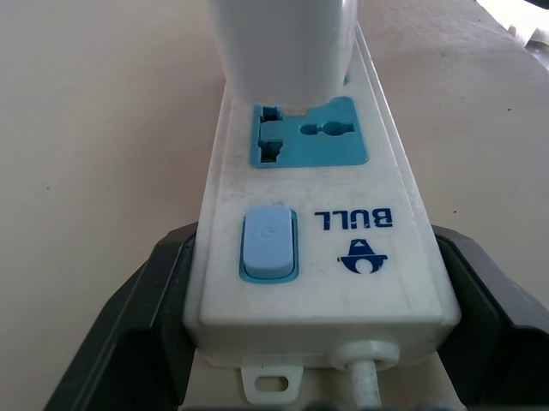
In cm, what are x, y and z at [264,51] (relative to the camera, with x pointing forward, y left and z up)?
(6.2, 0.2, 2.9)

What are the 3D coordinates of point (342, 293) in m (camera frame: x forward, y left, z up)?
(0.070, -0.014, -0.018)

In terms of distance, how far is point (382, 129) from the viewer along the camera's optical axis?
102 mm

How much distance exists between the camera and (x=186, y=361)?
0.233 ft

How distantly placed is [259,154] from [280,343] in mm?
52

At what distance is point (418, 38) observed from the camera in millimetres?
211

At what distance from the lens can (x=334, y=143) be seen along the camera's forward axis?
3.86 inches

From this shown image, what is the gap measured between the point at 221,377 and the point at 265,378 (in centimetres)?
1.2

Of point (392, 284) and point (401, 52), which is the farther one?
point (401, 52)

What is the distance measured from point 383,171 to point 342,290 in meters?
0.037

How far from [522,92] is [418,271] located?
0.515 ft

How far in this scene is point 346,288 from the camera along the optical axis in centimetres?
7.0

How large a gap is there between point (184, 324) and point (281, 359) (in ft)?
0.086

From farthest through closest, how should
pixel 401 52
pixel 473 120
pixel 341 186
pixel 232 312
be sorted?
1. pixel 401 52
2. pixel 473 120
3. pixel 341 186
4. pixel 232 312

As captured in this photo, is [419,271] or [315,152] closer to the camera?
[419,271]

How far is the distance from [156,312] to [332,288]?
0.114 ft

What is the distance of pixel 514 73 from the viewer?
0.182 metres

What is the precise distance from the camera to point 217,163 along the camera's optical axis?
97 mm

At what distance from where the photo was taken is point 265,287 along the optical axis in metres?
0.071

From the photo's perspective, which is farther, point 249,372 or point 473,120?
point 473,120

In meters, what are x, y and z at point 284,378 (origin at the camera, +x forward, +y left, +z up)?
(0.086, -0.002, -0.044)

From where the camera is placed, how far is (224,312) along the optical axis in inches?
2.66

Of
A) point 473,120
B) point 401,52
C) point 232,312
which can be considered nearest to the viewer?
point 232,312
